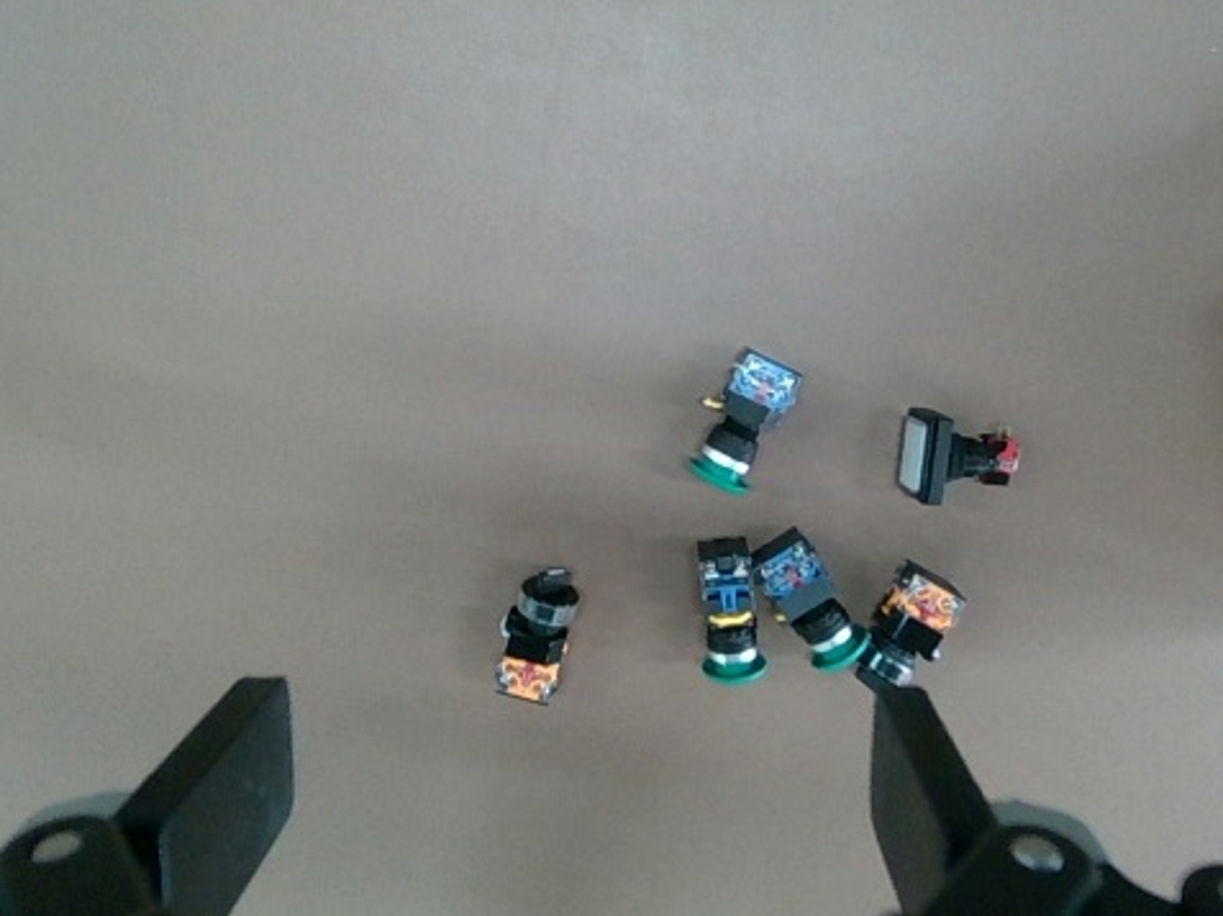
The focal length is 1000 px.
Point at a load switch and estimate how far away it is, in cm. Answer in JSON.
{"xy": [926, 458], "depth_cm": 56.4}
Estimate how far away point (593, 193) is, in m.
0.57
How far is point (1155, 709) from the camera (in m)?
0.61
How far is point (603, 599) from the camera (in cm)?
60.4
